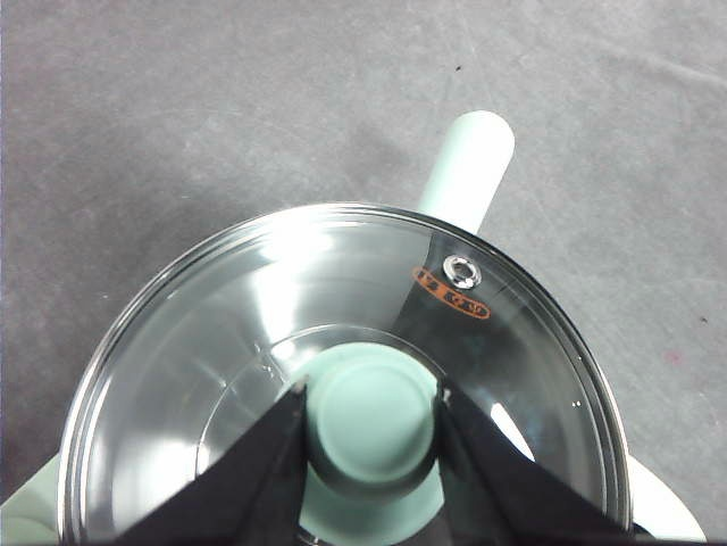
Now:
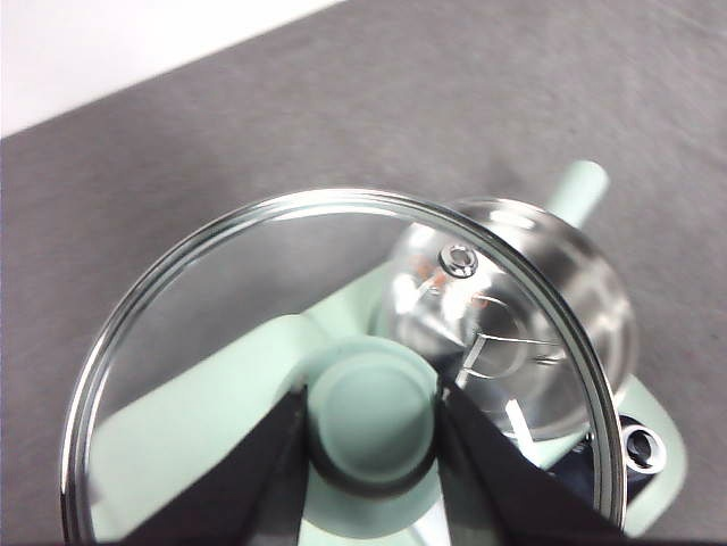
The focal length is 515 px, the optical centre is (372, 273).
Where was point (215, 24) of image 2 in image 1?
out of view
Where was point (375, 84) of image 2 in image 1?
[164, 53]
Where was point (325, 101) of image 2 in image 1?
[88, 92]
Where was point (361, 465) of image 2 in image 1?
moved
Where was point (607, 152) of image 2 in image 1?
[510, 89]
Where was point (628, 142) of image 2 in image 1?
[536, 69]
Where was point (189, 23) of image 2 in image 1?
out of view
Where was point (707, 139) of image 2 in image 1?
[637, 44]
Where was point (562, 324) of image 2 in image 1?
moved
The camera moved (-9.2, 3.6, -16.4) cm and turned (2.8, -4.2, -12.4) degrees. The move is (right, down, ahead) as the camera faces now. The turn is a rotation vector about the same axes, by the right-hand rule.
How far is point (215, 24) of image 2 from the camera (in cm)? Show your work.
Match in image 1: out of view, so can't triangulate
Depth by eye ≈ 52.5 cm
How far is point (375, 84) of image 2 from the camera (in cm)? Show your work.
Match in image 1: (164, 53)
Lens distortion: small
Without the rotation = (164, 53) rotated by (-2.8, 4.2, 12.4) degrees = (257, 53)
Parallax in x = 257 - 375 = -118 px
Pixels from centre = 257 - 372 = -115 px
Depth = (focal length × move right - pixels from centre × move ahead) / parallax = (515 × (-9.2) - (-115) × (-16.4)) / (-118) = (-4738 - 1886) / (-118) = -6624 / (-118) = 56.1 cm
